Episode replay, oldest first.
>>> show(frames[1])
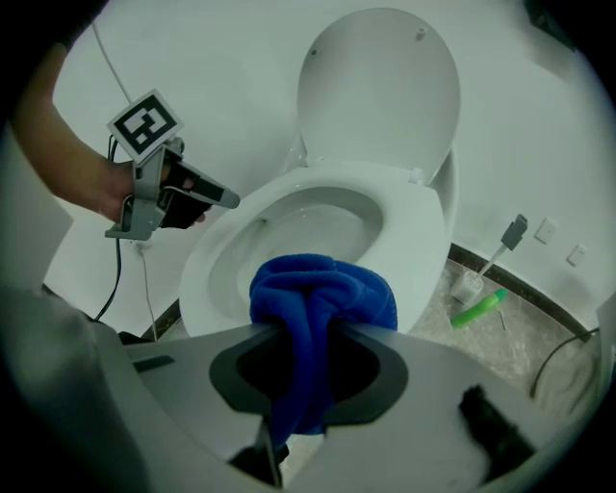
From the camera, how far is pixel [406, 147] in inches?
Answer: 8.6 inches.
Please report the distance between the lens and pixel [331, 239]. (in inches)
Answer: 14.6 inches.
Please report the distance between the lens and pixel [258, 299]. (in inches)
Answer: 3.8 inches.
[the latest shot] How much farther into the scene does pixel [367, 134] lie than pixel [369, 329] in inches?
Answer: 7.3 inches.
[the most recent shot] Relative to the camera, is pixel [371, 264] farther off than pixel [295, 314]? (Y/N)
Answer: Y.
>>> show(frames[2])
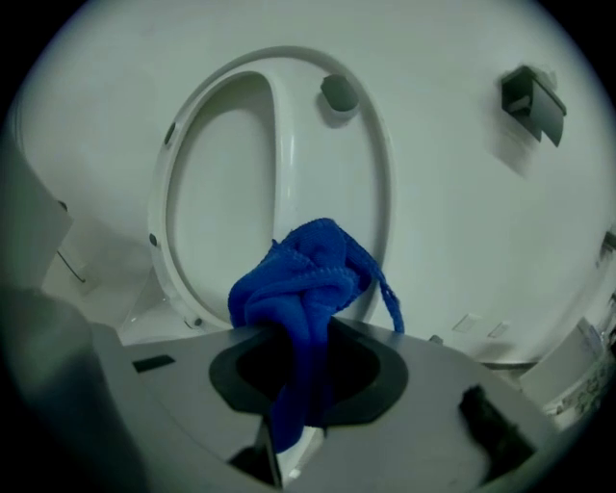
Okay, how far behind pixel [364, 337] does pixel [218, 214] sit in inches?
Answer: 3.8 inches.
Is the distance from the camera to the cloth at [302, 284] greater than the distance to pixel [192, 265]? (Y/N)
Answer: N.
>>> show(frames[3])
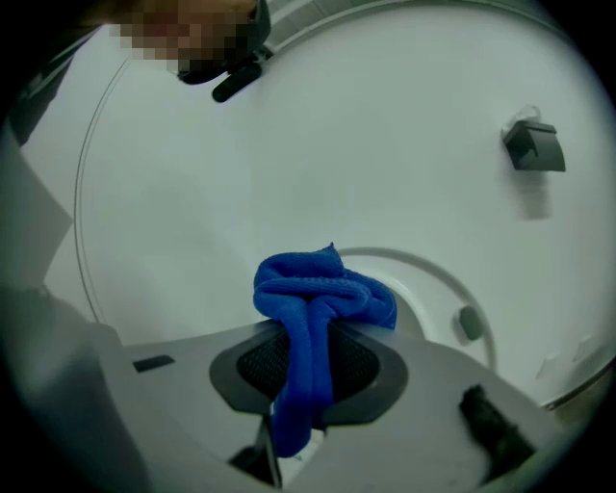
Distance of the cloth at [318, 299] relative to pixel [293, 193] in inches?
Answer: 21.4 inches.
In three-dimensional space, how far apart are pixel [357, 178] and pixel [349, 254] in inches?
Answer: 13.5 inches.
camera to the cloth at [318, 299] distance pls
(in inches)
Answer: 3.6 inches.
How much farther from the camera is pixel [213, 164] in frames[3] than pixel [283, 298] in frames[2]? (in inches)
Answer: 17.9 inches.
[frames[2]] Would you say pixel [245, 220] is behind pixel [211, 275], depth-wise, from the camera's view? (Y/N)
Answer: N.
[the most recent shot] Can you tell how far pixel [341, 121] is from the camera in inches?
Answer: 17.4 inches.
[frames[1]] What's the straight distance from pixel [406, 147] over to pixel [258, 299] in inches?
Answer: 13.5 inches.
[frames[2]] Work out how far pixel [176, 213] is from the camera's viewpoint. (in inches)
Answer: 7.2 inches.
